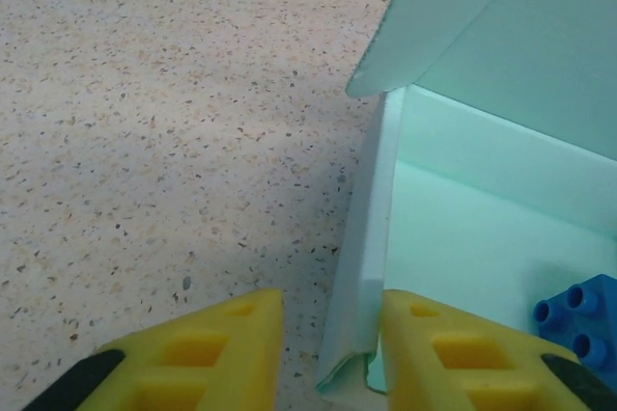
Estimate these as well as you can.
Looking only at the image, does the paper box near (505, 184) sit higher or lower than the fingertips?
In the image, the paper box near (505, 184) appears higher than the fingertips.

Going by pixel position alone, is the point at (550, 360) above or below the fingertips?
The point at (550, 360) appears below the fingertips in the photo.

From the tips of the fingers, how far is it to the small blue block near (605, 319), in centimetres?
Close to 9.8 centimetres.

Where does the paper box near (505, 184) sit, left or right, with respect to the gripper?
That's right.

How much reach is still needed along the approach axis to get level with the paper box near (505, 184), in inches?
It's 3.5 inches.

